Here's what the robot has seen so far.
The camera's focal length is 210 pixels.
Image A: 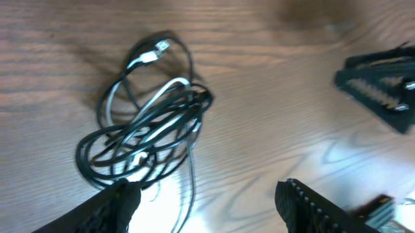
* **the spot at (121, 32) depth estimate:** 0.24m
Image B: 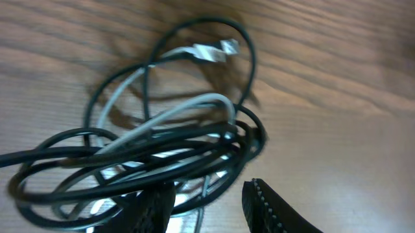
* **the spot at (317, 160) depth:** 0.23m
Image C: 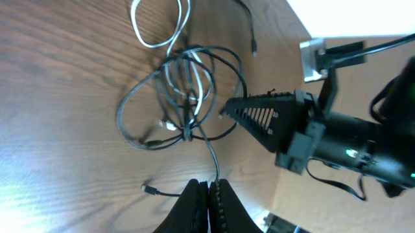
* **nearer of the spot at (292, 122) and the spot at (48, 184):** the spot at (292, 122)
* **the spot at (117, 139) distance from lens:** 0.31m
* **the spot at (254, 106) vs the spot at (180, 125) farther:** the spot at (180, 125)
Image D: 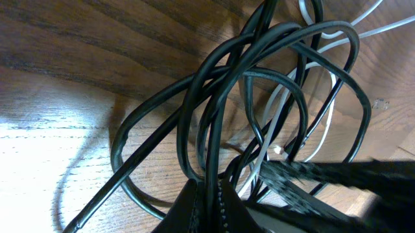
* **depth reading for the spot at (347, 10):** 0.15m
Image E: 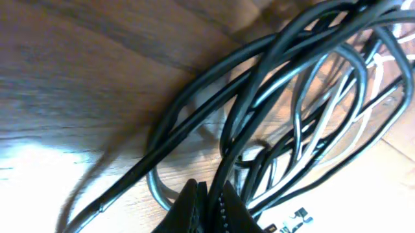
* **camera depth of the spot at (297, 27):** 0.07m
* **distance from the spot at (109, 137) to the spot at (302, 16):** 0.08m
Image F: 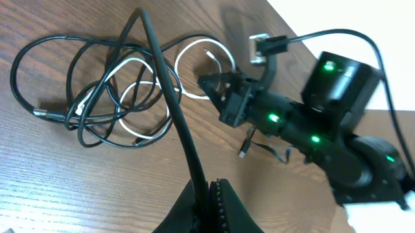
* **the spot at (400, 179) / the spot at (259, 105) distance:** 0.17m
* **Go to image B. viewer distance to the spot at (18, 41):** 0.15m
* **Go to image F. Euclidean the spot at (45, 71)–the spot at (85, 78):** 0.04m
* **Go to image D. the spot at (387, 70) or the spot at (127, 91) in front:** the spot at (127, 91)
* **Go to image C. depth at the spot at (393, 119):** 0.19m
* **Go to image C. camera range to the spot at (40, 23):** 0.22m
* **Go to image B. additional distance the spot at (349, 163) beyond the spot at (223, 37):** 0.07m
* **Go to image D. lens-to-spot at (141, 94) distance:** 0.09m
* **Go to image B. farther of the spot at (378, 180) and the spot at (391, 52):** the spot at (378, 180)
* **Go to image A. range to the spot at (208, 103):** 0.29m
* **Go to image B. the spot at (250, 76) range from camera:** 0.19m
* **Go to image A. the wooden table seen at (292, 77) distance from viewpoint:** 0.36m
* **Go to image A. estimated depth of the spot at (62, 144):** 0.23m
